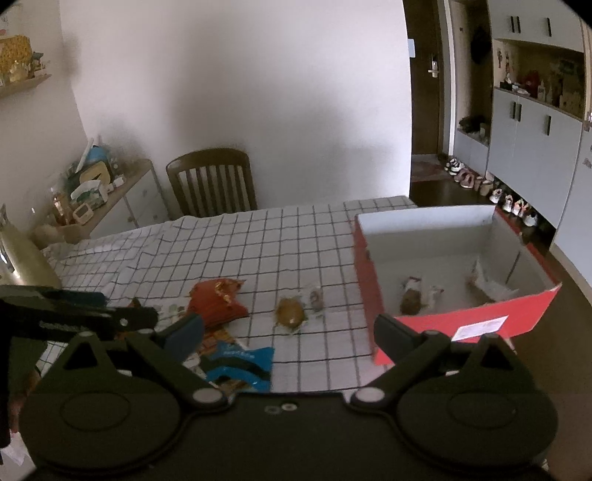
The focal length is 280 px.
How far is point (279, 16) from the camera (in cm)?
82.5
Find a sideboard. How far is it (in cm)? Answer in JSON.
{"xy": [123, 193], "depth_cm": 97.6}
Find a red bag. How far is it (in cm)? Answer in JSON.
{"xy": [215, 300], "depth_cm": 39.4}
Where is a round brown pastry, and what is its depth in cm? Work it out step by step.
Position in the image: (291, 312)
Opposite edges: (287, 297), (293, 330)
Size in the image = √((293 - 287)² + (330 - 297)²) = 34 px
Physical size ≈ 5.1 cm
Depth = focal length × physical size / size in the image = 280 × 5.1 / 34 = 42.0 cm
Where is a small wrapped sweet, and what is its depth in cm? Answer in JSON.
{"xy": [315, 296], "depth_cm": 43.3}
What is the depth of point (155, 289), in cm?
51.3
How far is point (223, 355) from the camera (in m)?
0.327
